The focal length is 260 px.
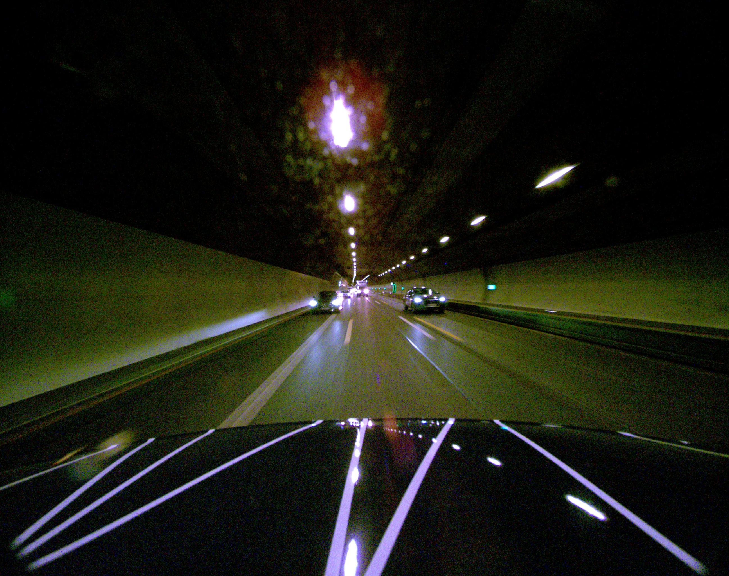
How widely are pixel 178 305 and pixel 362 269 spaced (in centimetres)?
4295

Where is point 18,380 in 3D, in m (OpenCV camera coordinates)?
(-4.99, 1.29, 3.68)

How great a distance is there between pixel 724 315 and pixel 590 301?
435cm

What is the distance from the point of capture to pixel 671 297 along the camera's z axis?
873cm

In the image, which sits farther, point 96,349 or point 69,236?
point 96,349

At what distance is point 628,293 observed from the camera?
10170mm

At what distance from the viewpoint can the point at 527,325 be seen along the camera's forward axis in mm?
8790

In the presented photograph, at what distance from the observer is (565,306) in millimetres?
13075

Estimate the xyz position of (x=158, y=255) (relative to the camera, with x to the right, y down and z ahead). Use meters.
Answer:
(-5.23, -0.88, 6.45)

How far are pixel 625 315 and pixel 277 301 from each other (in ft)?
54.7

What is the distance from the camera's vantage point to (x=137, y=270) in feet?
19.4

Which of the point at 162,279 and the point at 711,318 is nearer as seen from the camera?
the point at 162,279

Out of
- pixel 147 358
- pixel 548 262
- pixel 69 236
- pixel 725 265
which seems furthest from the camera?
pixel 548 262

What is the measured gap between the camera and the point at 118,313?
5.40 meters

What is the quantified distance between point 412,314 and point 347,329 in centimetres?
618

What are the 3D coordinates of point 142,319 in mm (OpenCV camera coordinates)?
(-5206, 666, 5961)

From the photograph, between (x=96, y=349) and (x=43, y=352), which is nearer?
(x=43, y=352)

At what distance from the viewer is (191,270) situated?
782cm

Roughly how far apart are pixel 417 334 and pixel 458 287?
20.3 meters

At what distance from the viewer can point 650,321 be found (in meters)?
9.19

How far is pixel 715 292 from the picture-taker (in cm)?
767

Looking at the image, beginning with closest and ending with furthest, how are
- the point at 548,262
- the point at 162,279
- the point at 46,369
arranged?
the point at 46,369, the point at 162,279, the point at 548,262

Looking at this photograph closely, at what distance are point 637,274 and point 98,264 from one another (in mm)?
16368
